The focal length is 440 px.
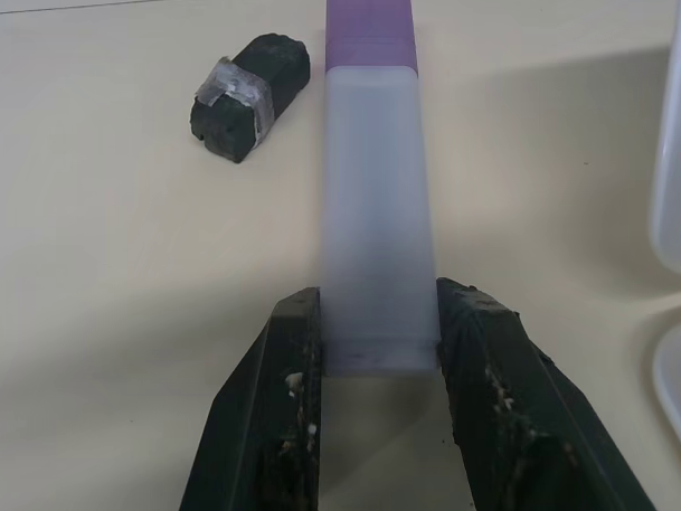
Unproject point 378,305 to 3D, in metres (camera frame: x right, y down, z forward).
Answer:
(0.008, 0.010, 0.088)

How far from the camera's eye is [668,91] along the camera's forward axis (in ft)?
0.26

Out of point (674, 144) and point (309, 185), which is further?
point (309, 185)

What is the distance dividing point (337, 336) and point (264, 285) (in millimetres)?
35

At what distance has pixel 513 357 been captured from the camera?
0.07 meters

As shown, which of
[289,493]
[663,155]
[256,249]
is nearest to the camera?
[289,493]

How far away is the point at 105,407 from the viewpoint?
10.1 centimetres

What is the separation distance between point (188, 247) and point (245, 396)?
0.218 feet

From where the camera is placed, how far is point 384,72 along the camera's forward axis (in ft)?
0.37

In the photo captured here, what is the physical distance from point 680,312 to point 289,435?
0.11m

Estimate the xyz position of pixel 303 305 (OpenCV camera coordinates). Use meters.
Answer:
(-0.007, 0.009, 0.081)

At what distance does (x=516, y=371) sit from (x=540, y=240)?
0.213 ft

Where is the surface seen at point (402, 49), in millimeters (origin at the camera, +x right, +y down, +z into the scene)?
(16, -53, 115)

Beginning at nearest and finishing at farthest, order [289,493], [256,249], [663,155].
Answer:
[289,493] → [663,155] → [256,249]

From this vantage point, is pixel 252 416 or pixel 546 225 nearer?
pixel 252 416

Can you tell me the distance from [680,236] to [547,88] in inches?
3.21

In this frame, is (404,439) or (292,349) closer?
(292,349)

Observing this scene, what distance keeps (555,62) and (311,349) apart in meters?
0.14

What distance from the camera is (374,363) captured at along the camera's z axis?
85 millimetres

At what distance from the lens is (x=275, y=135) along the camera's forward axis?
0.457 feet

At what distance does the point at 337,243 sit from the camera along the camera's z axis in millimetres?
94

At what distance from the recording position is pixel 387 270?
0.09 m

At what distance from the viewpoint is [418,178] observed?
101 mm
